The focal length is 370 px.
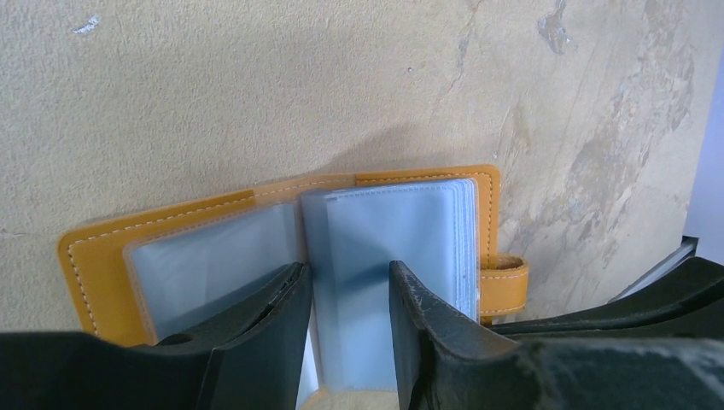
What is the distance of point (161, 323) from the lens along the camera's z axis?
11.7cm

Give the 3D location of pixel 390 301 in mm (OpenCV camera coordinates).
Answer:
(9, 34, 136)

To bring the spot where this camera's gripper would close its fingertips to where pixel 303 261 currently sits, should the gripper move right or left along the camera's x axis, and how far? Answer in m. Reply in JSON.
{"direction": "left", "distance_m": 0.018}

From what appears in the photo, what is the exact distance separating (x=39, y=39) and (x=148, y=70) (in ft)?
0.080

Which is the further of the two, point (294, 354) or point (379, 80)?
point (379, 80)

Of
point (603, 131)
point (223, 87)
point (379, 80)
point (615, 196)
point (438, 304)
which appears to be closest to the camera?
point (438, 304)

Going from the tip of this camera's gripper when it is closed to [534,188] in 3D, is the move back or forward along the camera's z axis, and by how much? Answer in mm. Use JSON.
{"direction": "forward", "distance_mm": 98}

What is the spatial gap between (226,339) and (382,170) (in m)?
0.112

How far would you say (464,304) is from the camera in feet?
0.491

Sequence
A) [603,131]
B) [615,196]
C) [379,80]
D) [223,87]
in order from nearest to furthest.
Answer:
[223,87] < [379,80] < [603,131] < [615,196]

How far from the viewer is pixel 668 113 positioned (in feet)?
1.174

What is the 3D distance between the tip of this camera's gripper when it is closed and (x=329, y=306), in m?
0.017

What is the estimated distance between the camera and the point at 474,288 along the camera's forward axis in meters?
0.150

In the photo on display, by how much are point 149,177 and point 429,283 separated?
10.7 centimetres

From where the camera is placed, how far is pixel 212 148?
0.124 metres

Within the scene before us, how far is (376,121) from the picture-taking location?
0.161 m

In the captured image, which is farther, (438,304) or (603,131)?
(603,131)

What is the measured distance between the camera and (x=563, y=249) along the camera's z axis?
0.291 metres

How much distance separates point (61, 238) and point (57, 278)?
0.041ft

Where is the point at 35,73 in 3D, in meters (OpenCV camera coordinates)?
(-0.087, -0.035, 0.095)

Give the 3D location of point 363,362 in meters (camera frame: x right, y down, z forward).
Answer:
(-0.002, 0.066, 0.156)

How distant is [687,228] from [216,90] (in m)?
0.616

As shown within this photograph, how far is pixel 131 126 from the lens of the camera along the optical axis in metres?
0.110

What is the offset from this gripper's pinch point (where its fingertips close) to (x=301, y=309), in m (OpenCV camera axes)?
(-0.014, 0.009, -0.026)

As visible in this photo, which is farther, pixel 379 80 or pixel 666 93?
pixel 666 93

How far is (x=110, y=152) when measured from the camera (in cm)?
10.8

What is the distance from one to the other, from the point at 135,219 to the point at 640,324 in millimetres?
194
